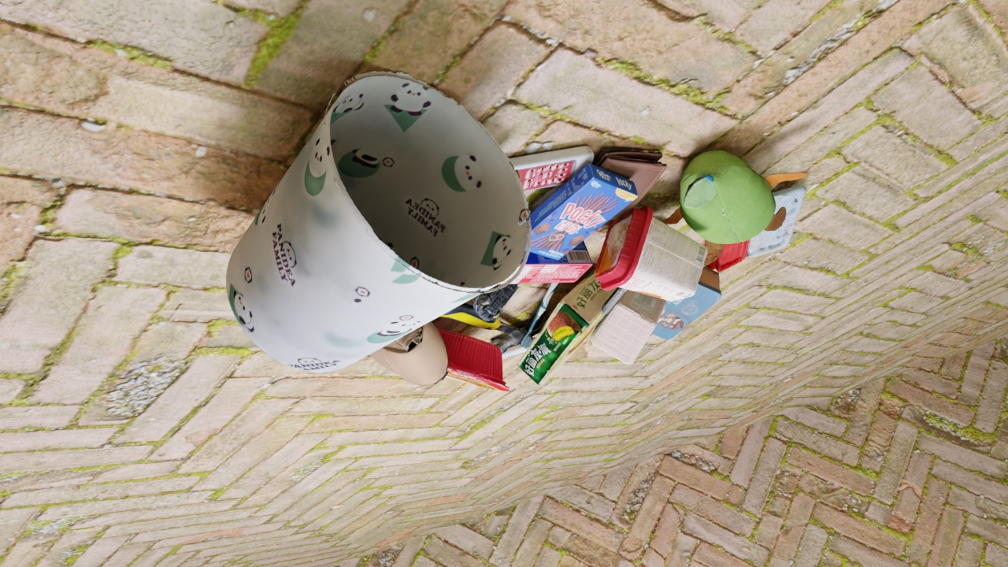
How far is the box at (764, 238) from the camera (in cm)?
120.5
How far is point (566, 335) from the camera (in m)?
1.20
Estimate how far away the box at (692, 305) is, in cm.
129.9
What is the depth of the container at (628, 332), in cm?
127.2
